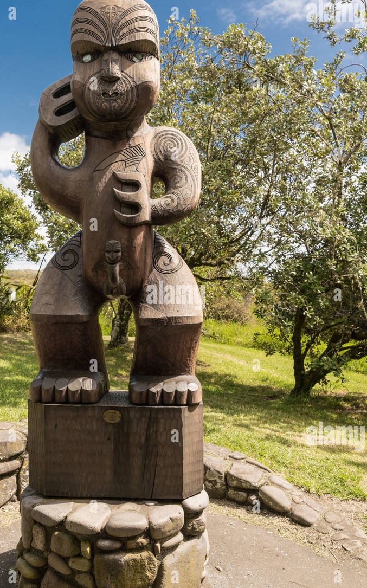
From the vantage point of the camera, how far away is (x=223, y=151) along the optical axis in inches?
288

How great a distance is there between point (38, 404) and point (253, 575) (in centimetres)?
171

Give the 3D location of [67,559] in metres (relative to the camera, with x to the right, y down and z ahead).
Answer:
(-0.60, 1.37, 2.18)

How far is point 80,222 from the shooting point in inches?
99.8

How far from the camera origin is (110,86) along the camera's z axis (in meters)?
2.25

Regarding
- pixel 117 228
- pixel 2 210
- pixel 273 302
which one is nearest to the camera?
pixel 117 228

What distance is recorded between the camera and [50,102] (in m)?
2.40

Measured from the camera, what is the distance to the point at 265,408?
6777 millimetres

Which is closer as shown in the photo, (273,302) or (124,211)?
(124,211)

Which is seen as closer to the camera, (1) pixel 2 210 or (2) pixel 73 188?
(2) pixel 73 188

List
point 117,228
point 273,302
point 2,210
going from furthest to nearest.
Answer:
point 2,210 → point 273,302 → point 117,228

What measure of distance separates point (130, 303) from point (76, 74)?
1.21 meters

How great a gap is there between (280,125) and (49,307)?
17.9 feet

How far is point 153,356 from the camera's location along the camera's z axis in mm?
2397

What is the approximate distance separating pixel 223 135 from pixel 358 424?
4.90 metres

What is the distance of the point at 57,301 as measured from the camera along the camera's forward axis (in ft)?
7.61

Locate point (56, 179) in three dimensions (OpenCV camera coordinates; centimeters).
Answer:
(-68, -61, 238)

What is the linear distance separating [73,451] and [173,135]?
183cm

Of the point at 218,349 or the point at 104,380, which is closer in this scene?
the point at 104,380

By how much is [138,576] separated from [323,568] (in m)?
1.43

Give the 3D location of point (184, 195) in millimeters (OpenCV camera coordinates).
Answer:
(2, -533, 2421)

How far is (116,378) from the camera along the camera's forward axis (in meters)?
7.31

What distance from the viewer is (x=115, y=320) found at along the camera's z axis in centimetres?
954
